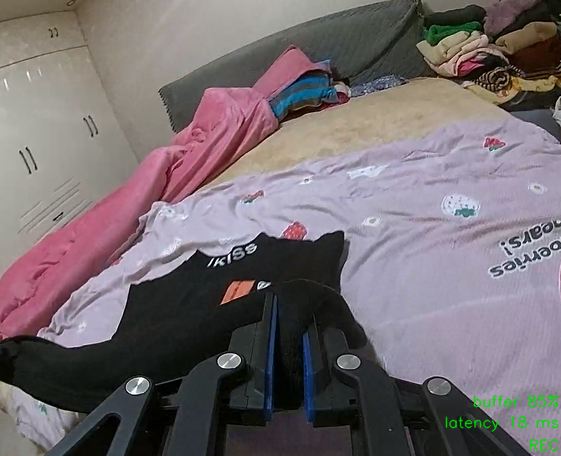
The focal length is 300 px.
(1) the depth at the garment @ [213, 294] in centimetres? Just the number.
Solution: 42.3
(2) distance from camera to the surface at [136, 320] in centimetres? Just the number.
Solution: 43.2
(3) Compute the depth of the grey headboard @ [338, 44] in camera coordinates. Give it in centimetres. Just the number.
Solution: 172.9
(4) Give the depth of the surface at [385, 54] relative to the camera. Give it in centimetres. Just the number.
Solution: 165.2
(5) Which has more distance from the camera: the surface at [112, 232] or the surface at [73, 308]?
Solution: surface at [112, 232]
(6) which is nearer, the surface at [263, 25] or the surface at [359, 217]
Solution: surface at [359, 217]
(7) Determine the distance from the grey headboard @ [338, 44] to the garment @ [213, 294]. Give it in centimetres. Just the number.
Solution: 195.5
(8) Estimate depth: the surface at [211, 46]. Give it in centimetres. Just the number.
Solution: 208.9
